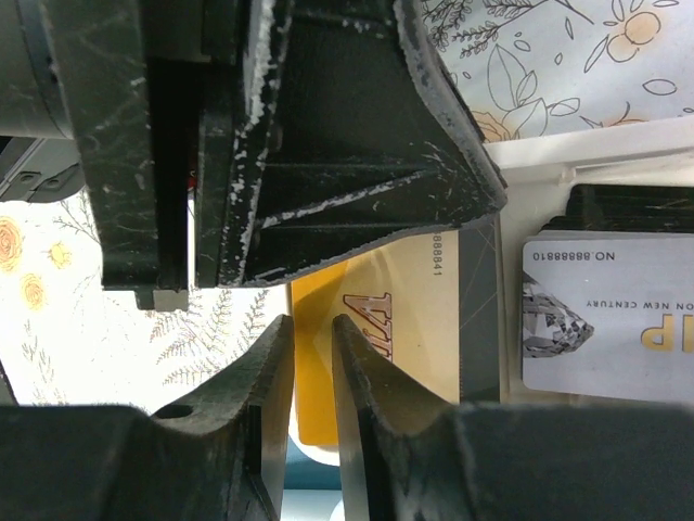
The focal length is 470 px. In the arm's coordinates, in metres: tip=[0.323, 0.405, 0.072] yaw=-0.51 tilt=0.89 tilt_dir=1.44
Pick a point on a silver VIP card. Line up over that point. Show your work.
Silver VIP card: at (646, 304)
Where the gripper would land: (317, 321)
Offset right in the picture ≈ 0.097 m
Offset up in the picture ≈ 0.005 m
Picture right, in the arm's axes = (cos(yaw), sin(yaw)) = (cos(-0.51), sin(-0.51)) = (0.873, -0.488)
Picture up, in the arm's axes = (-sin(yaw), cos(yaw)) = (0.488, 0.873)
Move = offset right × picture right + offset up × picture up = 0.097 × (0.873, -0.488) + 0.005 × (0.488, 0.873) = (0.087, -0.043) m
Goal = tip + move = (0.323, 0.405) + (0.087, -0.043) = (0.410, 0.362) m
Distance to move = √(0.087² + (-0.043)²) = 0.097 m
Lined up already (within 0.02 m)? 0.097 ≥ 0.02, so no
